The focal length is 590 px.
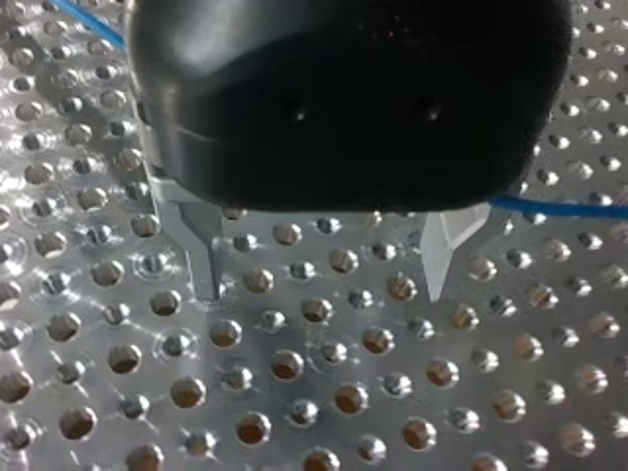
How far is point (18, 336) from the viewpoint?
0.16 meters

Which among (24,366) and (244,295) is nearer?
(24,366)

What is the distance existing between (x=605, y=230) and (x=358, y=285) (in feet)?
0.30

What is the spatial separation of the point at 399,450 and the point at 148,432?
0.218ft

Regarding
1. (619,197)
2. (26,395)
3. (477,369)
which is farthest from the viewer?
(619,197)

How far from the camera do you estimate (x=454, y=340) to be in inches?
7.09

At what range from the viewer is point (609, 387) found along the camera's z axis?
179 millimetres

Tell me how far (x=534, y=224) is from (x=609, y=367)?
0.172 feet

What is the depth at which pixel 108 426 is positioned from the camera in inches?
5.96

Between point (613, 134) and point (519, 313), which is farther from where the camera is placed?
point (613, 134)

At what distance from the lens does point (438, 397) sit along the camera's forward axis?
0.17m

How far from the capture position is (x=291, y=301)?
179 millimetres

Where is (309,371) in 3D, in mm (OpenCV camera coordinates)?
(-1, 39, 168)

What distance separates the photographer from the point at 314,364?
0.17 m

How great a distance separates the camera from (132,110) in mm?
211

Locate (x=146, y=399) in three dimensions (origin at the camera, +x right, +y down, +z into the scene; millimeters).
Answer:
(-45, 44, 156)

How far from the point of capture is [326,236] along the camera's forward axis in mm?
194

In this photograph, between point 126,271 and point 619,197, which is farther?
point 619,197

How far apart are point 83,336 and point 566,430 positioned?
138mm

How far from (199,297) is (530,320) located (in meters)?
0.10

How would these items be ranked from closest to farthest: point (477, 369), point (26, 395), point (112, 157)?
point (26, 395)
point (477, 369)
point (112, 157)

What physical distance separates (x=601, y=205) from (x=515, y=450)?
0.10 metres

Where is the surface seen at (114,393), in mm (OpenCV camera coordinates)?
(-53, 42, 156)
